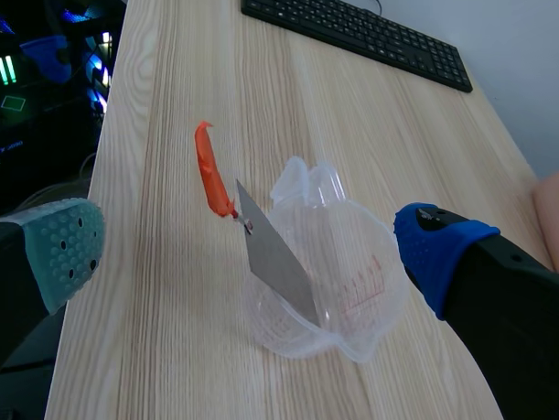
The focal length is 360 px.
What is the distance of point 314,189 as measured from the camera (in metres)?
0.240

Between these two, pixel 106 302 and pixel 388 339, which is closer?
pixel 106 302

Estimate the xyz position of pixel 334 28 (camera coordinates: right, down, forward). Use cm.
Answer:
(8.2, -27.0, 52.7)

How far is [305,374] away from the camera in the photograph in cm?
24.8

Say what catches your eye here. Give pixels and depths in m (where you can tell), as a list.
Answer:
- pale wooden tabletop (141, 355): 0.218 m
- thin grey metal sheet (273, 257)
- black keyboard (360, 29): 0.554 m

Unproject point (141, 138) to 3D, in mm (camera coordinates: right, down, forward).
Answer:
(-118, -61, 306)

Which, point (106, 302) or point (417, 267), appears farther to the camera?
point (106, 302)

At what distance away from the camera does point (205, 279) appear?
0.259m

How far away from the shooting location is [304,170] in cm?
23.5

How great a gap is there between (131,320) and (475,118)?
1.892ft

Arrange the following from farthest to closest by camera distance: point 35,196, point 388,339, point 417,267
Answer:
point 35,196
point 388,339
point 417,267

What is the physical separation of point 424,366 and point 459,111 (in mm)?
431

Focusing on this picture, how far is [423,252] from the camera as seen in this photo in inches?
3.89

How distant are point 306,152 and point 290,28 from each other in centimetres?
23.1

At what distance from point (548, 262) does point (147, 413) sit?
463mm

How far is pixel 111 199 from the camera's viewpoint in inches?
10.46

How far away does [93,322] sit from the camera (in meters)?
0.218

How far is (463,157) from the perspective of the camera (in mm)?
488
